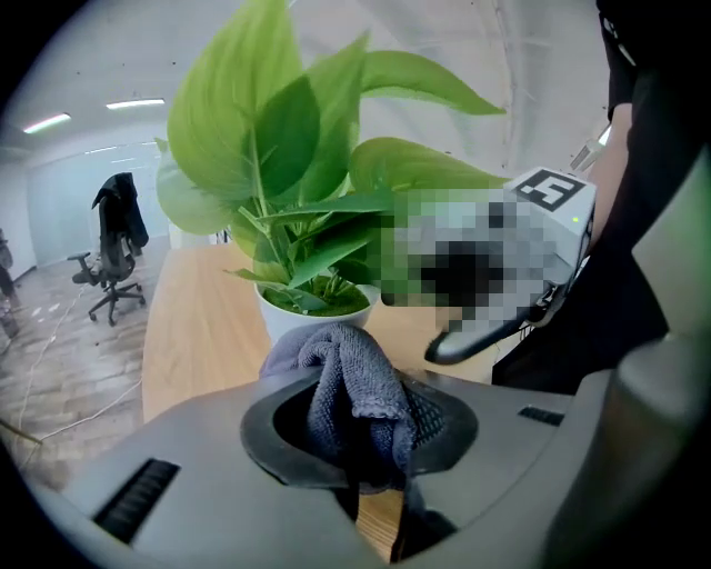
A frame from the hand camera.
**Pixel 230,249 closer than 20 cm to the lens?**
Nope

